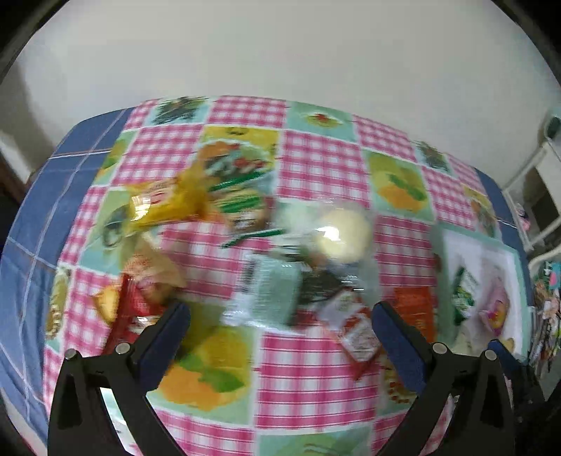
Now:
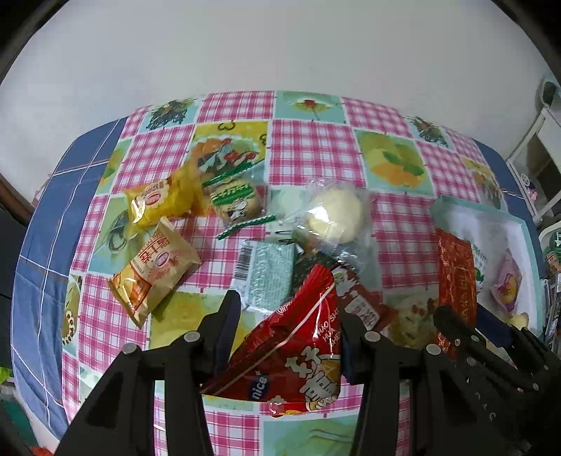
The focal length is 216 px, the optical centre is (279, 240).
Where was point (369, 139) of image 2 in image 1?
[377, 160]
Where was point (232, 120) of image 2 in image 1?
[243, 125]
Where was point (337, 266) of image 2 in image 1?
[342, 286]
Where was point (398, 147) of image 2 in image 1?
[403, 170]
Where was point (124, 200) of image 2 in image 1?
[124, 195]
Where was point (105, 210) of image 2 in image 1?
[102, 203]
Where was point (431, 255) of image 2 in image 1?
[428, 279]
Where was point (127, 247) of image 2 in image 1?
[122, 245]
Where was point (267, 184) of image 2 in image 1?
[275, 196]
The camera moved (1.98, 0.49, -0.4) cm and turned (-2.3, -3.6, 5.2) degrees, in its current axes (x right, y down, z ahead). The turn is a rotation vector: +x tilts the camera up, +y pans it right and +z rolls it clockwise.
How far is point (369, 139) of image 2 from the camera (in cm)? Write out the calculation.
Same point in image 1: (377, 160)
Lens distortion: too large to triangulate
Estimated depth ≈ 28.6 cm
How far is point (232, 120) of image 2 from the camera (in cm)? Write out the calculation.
Same point in image 1: (243, 125)
Lens distortion: too large to triangulate
Estimated depth ≈ 29.2 cm
